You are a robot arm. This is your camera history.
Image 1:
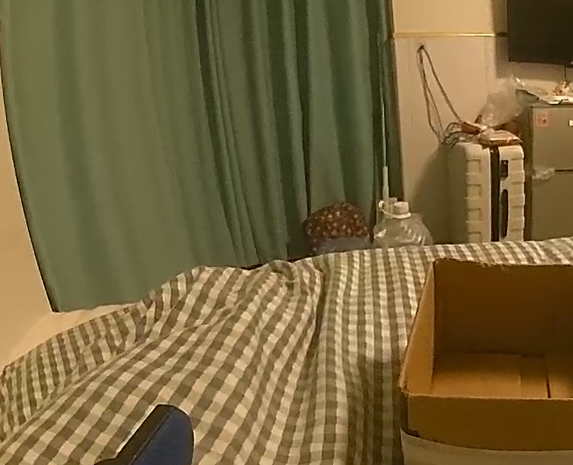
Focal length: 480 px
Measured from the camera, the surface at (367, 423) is 37 centimetres away.
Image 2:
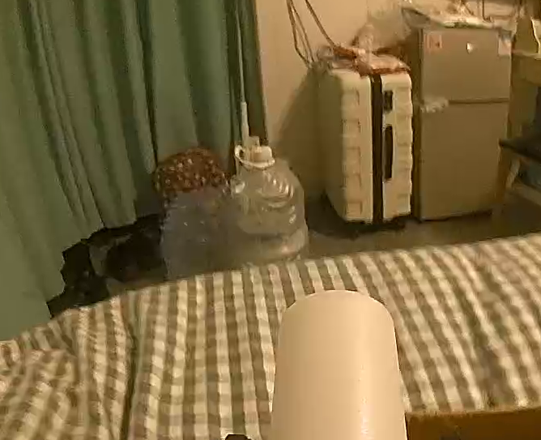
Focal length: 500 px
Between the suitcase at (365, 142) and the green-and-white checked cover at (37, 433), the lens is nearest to the green-and-white checked cover.
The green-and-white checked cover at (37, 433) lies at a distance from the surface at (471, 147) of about 187 centimetres.
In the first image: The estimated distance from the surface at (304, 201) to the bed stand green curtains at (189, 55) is 95 centimetres.
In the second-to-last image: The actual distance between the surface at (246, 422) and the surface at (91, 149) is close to 102 centimetres.
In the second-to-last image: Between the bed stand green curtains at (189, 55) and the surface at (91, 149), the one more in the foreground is the surface at (91, 149).
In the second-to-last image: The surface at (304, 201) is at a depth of 249 centimetres.
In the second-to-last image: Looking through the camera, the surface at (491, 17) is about 204 centimetres away.
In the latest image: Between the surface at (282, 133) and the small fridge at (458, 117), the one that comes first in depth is the small fridge at (458, 117).
